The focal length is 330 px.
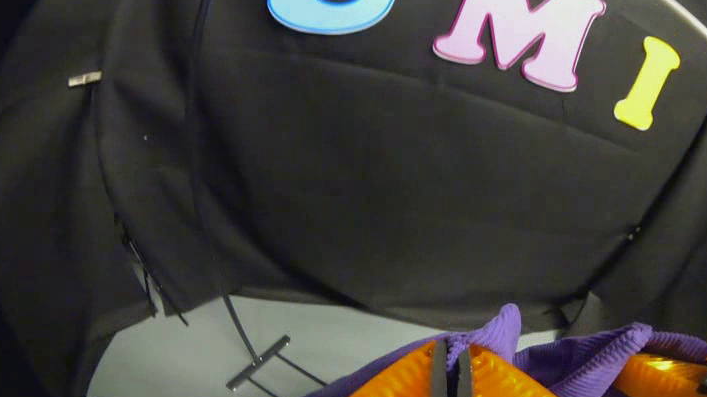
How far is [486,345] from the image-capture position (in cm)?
12.2

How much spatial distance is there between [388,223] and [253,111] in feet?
1.51

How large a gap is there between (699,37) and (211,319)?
1827 mm

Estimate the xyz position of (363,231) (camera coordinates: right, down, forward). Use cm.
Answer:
(2.4, 9.7, 83.5)

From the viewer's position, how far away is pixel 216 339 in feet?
3.04

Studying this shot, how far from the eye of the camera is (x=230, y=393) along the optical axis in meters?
0.77

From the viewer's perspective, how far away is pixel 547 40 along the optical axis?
51.7 cm

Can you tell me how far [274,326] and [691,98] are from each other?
1522 mm

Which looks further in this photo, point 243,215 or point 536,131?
point 243,215

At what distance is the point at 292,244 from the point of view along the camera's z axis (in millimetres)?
910

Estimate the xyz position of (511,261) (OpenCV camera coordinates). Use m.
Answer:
(0.450, 0.215, 0.830)

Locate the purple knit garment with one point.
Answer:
[580, 369]

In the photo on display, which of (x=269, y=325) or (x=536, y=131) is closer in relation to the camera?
(x=536, y=131)

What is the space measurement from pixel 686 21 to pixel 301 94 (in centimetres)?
101.9

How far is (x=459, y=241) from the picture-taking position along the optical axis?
31.85 inches

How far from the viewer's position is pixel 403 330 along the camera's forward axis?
38.49 inches

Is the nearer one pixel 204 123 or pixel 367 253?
pixel 204 123

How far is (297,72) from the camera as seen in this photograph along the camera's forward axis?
0.65m
